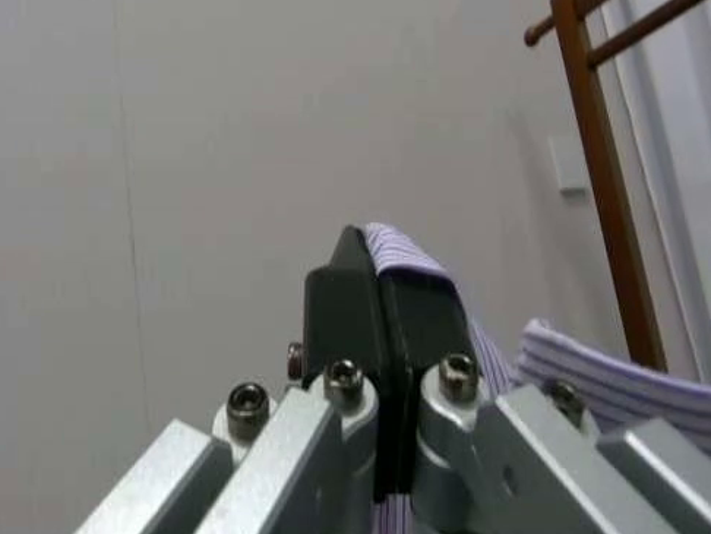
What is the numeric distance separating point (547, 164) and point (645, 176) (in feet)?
1.310

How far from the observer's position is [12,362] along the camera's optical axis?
50.0 cm

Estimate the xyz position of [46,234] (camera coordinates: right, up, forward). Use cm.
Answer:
(-37.1, 2.9, 53.9)

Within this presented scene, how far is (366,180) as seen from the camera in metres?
0.767

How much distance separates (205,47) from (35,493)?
18.89 inches

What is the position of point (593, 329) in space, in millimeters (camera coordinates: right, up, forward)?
(445, -89, 932)

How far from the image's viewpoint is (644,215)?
1161mm

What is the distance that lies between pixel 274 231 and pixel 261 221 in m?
0.022

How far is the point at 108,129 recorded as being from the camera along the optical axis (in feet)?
1.953

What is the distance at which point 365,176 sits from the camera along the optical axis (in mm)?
767

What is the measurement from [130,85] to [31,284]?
0.232 metres

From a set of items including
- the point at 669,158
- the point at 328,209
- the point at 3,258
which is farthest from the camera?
the point at 669,158

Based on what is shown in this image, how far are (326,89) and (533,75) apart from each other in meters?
0.472

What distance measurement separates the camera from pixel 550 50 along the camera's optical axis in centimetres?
104.7

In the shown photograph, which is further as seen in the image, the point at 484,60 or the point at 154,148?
the point at 484,60

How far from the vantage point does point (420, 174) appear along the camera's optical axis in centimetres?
81.7

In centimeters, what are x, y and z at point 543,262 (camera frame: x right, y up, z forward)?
(34.5, 0.6, 90.7)

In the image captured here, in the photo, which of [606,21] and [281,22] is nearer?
[281,22]

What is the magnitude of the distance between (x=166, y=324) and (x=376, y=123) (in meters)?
0.411

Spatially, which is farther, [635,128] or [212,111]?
[635,128]

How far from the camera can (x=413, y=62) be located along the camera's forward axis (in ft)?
2.753

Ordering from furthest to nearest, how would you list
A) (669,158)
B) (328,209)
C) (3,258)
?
(669,158) > (328,209) > (3,258)

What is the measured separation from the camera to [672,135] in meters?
1.172
